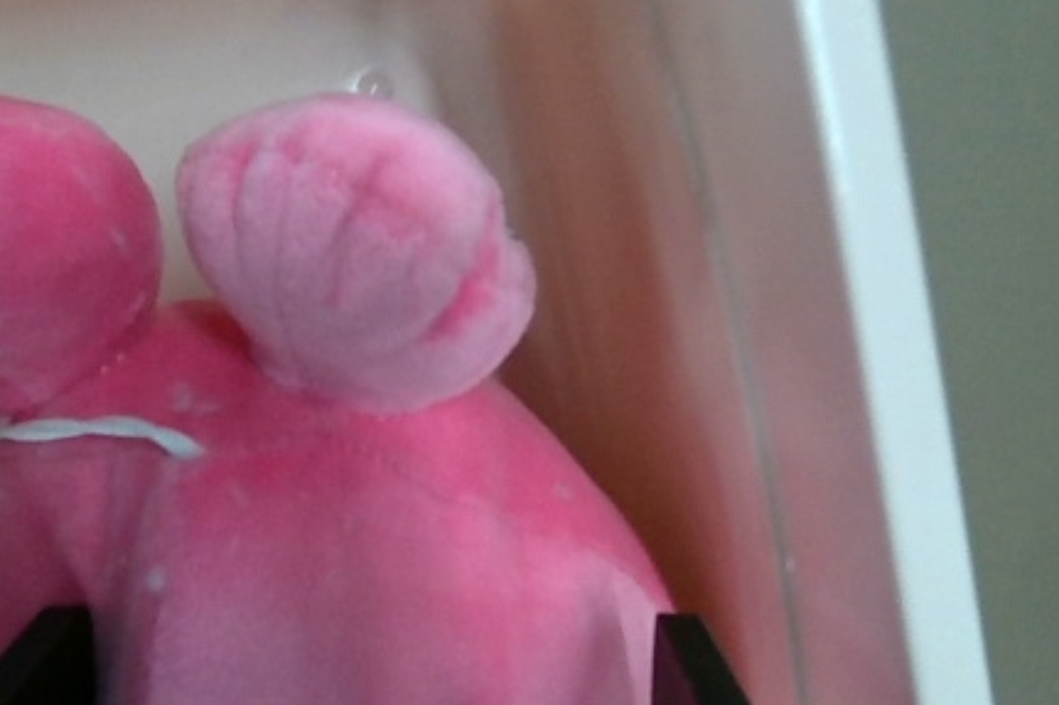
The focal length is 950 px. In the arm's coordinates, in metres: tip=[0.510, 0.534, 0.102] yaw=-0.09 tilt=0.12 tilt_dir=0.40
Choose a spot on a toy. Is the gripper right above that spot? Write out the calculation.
Toy: pixel (372, 605)
Spot straight below the gripper: (383, 637)
Gap right in the picture ~ -0.002 m
Gap up in the picture ~ 0.012 m
Picture right, in the arm's axes = (cos(yaw), sin(yaw)) = (cos(-0.09), sin(-0.09)) = (0.996, -0.090)
Picture up, in the arm's axes = (-sin(yaw), cos(yaw)) = (0.090, 0.996)
Move = gap right * picture right + gap up * picture up = -0.002 * (0.996, -0.090) + 0.012 * (0.090, 0.996) = (-0.001, 0.012) m
Target = tip + move = (0.510, 0.534) + (-0.001, 0.012) = (0.509, 0.546) m
Length of the move = sqrt((-0.001)**2 + 0.012**2) = 0.012 m
Lined up (within 0.02 m)? 0.012 < 0.02, so yes
